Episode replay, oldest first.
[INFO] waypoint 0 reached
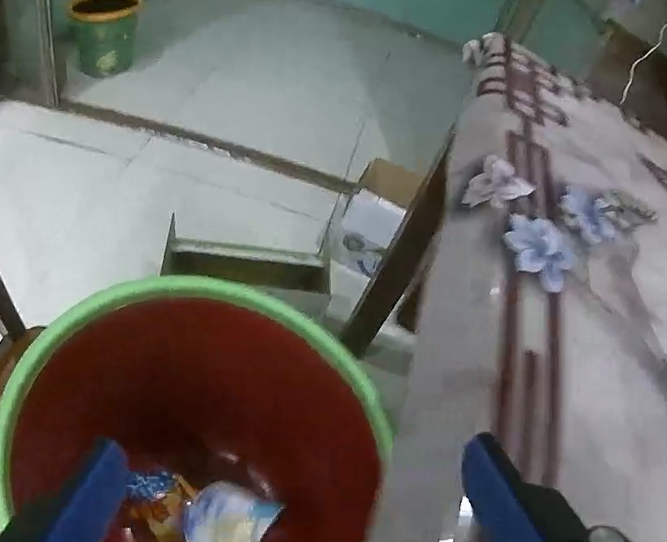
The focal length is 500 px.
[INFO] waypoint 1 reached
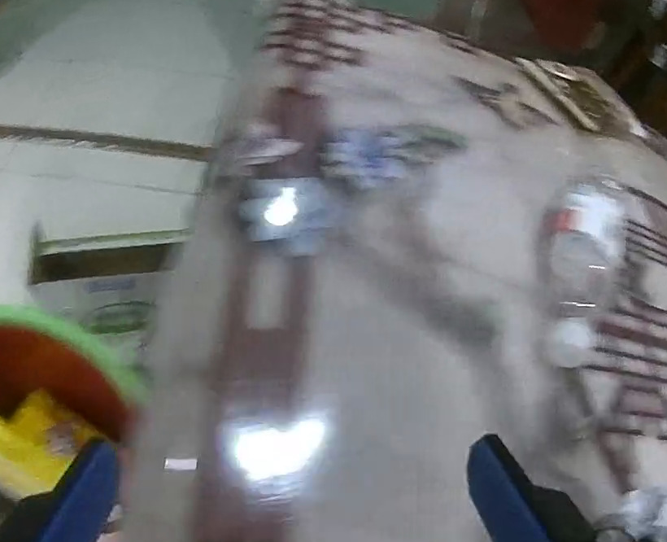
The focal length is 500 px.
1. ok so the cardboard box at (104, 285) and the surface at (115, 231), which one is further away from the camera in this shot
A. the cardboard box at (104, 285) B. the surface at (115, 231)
B
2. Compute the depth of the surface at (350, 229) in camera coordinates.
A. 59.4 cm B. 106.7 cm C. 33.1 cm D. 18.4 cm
C
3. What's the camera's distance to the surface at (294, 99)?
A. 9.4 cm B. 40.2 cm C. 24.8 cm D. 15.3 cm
B
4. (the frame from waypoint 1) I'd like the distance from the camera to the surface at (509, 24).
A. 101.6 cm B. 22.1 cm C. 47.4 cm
A
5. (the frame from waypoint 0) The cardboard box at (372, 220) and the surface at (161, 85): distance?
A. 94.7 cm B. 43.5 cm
A
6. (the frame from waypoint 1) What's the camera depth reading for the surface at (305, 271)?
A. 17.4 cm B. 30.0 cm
B
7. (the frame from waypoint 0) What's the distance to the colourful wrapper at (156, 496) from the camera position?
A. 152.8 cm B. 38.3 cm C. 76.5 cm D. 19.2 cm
B
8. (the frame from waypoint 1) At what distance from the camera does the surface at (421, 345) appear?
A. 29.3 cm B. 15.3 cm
A
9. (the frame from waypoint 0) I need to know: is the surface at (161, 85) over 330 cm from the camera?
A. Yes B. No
B
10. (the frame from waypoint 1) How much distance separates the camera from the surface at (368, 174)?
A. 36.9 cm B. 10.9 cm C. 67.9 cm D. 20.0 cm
A
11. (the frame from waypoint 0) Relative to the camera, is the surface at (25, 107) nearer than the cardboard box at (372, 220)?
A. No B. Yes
A
